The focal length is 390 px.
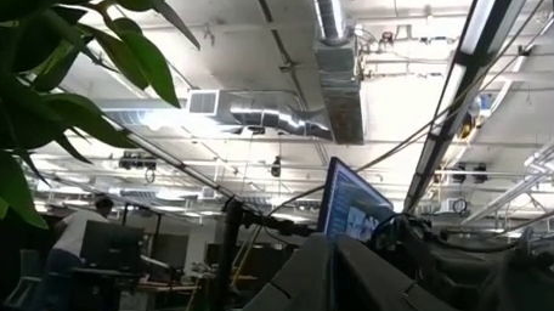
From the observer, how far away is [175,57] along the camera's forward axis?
12.171 ft

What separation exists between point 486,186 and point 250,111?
3377mm

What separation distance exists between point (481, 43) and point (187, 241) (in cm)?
446.6

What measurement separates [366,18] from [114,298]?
13.279 ft

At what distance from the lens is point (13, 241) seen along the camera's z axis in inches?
202.68

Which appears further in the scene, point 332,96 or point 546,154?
point 546,154

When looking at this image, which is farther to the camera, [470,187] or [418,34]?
[470,187]

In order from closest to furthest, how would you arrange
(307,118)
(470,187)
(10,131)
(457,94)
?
(10,131)
(457,94)
(307,118)
(470,187)

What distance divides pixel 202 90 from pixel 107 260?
2.362 metres

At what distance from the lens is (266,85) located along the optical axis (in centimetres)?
391.7

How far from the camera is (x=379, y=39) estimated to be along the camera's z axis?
10.194ft

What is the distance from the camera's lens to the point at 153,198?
18.022ft

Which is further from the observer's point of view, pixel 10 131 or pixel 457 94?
pixel 457 94

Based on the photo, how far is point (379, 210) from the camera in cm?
149.3

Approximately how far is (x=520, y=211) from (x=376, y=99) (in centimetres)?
286.4

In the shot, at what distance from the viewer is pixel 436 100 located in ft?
11.866

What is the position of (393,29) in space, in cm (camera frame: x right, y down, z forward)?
(87.7, -94.4, 298.9)

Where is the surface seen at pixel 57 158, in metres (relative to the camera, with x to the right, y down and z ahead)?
(-3.003, 0.050, 5.516)

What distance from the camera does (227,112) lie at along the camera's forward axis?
3947 millimetres

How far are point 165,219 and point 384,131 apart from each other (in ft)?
10.503

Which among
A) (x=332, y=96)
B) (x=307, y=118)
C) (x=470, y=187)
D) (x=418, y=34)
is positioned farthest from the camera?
(x=470, y=187)

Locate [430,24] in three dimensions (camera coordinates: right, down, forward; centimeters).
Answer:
(112.2, -95.0, 287.6)

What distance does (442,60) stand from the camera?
10.418 ft
